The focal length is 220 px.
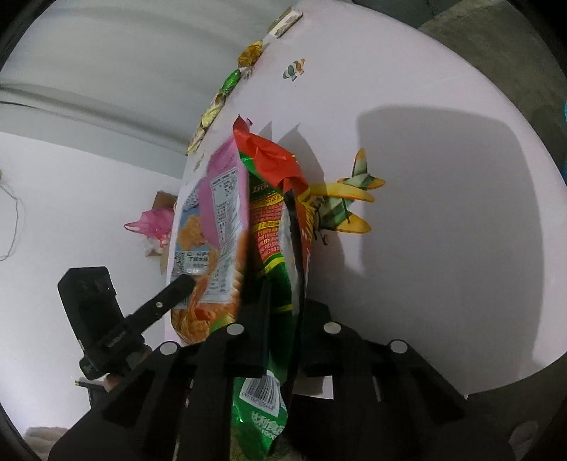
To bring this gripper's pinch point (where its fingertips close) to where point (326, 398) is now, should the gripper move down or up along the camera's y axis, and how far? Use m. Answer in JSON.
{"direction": "down", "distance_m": 0.057}

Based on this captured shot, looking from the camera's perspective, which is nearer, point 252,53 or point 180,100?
point 252,53

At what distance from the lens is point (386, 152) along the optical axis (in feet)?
0.33

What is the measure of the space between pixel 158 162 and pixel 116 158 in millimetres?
268

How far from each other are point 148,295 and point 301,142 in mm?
1562

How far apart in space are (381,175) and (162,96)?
1.23 m

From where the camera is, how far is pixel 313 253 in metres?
0.13

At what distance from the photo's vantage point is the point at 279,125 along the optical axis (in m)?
0.20

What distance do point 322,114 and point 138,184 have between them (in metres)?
1.34

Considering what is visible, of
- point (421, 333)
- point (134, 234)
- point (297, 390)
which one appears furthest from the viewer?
point (134, 234)

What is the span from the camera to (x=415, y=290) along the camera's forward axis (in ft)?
0.26

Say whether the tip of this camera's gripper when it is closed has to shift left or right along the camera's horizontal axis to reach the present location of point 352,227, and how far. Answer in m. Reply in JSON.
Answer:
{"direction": "right", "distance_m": 0.036}

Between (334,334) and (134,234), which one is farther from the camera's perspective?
(134,234)

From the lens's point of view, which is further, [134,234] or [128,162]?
[134,234]

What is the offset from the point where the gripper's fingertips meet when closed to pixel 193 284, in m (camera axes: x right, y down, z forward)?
(-0.077, 0.006, 0.043)

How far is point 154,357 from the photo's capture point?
6.2cm

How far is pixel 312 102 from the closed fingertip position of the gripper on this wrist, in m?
0.16

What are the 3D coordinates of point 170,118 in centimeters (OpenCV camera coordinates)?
(-62.9, -65.8, 99.8)

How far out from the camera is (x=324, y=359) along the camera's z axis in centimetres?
6.6

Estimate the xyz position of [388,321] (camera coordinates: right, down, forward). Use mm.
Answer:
(48, 39, 84)

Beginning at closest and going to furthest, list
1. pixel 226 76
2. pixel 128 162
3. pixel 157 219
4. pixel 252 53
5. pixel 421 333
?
pixel 421 333 < pixel 252 53 < pixel 226 76 < pixel 128 162 < pixel 157 219

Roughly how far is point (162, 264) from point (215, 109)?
119.6 cm

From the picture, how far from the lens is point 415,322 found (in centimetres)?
7.4

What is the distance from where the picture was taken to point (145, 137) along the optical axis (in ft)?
3.45

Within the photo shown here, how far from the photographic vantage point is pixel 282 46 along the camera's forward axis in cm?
26.1

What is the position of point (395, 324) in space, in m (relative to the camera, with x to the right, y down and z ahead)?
(0.050, 0.040, 0.080)
